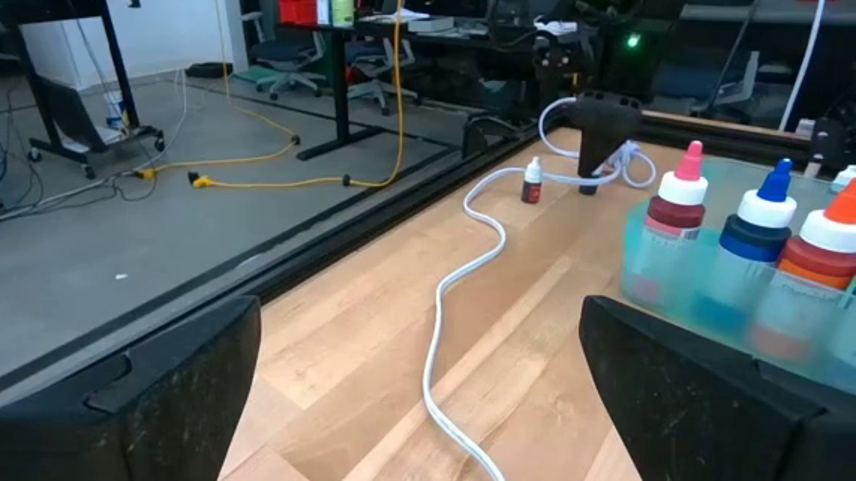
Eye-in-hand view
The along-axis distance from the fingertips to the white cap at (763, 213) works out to 19 centimetres.
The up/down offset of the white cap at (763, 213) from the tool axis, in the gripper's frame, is 3 centimetres down.
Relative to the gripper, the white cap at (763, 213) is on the right.
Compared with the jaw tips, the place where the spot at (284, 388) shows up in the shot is lower.
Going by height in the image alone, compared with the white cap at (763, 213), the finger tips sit lower.
